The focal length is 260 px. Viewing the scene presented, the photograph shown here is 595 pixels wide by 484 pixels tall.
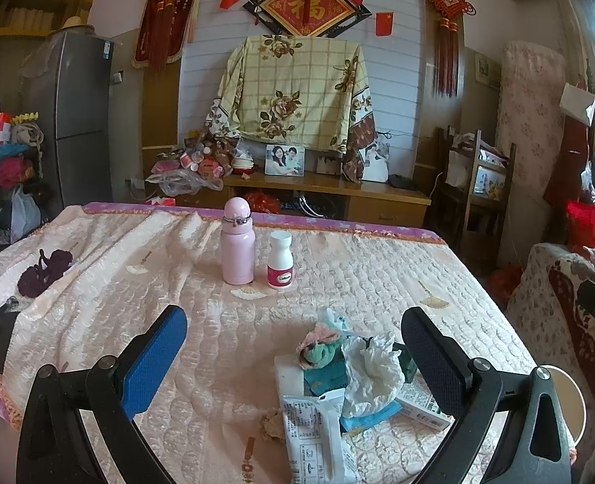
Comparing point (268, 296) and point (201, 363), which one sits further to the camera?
point (268, 296)

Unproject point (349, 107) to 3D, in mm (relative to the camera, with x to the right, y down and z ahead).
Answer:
(322, -815, 1389)

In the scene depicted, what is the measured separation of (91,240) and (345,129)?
140.9 cm

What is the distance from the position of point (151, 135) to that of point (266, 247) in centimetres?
167.7

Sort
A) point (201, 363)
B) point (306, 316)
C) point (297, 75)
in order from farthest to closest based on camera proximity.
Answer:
point (297, 75) > point (306, 316) > point (201, 363)

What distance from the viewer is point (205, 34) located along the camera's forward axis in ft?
4.32

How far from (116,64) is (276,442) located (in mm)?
2554

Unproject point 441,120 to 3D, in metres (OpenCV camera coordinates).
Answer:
(1.078, -0.905, 1.543)

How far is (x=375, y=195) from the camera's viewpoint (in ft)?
4.94

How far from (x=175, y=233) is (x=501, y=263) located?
186.2 centimetres

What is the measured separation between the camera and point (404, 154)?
1.69 m

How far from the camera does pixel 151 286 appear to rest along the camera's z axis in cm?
45.7

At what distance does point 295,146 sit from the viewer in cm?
160.5

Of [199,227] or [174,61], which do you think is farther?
[174,61]

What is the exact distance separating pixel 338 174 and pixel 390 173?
0.40 metres

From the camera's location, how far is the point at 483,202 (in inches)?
51.50

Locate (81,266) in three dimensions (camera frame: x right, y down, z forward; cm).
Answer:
(-47.6, 5.5, 41.6)

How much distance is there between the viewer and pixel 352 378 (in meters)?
0.28

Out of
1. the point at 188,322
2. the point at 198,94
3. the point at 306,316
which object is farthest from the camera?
the point at 198,94

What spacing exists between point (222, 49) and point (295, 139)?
887 millimetres

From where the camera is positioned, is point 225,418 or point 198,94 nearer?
point 225,418

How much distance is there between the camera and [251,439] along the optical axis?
0.743 ft

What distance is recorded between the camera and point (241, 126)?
1.57 meters
